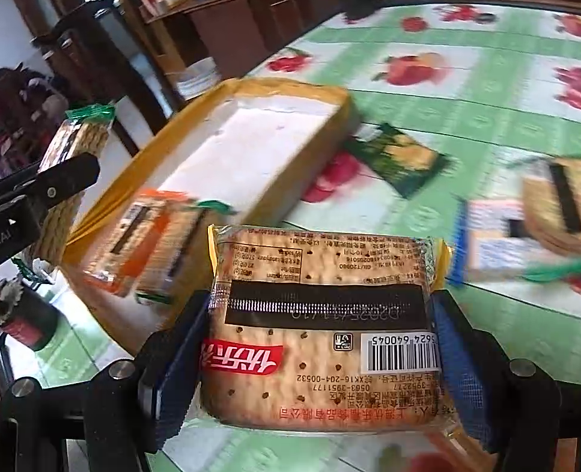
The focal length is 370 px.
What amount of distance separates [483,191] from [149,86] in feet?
3.497

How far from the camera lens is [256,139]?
15.08 inches

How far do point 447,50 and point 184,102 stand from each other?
3.493 feet

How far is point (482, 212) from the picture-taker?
8.12 inches

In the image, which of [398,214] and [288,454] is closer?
[288,454]

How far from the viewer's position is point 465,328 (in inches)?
3.51

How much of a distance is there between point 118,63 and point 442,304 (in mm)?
1128

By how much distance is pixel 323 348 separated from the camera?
0.330ft

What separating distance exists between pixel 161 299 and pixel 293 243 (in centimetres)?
18.0

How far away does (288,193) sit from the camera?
28.6cm

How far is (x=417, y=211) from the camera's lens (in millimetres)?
252

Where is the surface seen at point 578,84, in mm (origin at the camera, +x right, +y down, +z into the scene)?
(294, -148, 269)

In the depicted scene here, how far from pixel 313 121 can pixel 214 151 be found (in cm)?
11.6

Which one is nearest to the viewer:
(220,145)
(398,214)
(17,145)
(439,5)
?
(398,214)

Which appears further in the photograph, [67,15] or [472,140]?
[67,15]

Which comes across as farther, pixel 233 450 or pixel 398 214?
pixel 398 214

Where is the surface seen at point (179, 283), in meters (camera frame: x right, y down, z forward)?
(-0.082, 0.036, 0.265)

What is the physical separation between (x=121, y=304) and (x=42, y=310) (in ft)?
0.328

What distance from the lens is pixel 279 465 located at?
0.175m

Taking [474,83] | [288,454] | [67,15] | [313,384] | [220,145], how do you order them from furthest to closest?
[67,15] → [220,145] → [474,83] → [288,454] → [313,384]

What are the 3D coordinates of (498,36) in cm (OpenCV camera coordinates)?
(26.9, -25.5, 37.2)

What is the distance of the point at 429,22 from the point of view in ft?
1.508

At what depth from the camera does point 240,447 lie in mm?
189
